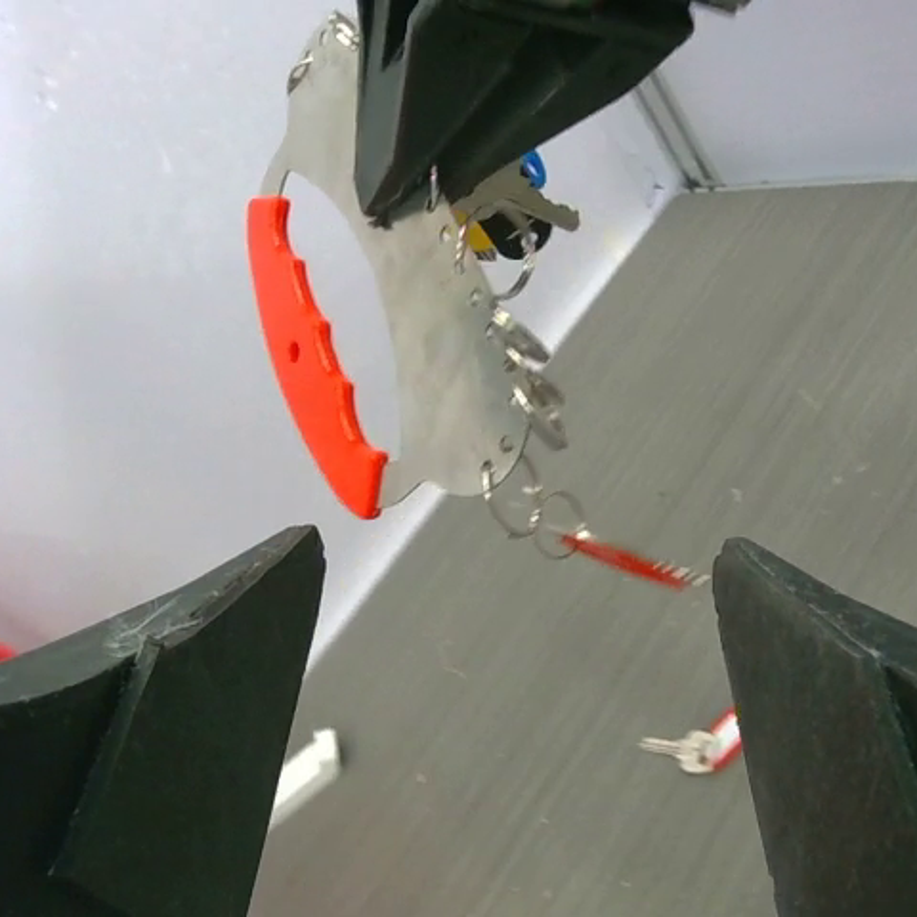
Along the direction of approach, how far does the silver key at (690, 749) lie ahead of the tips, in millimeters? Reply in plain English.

The silver key at (690, 749) is 70 mm ahead.

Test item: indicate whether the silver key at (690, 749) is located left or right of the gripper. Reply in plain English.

Hmm, right.

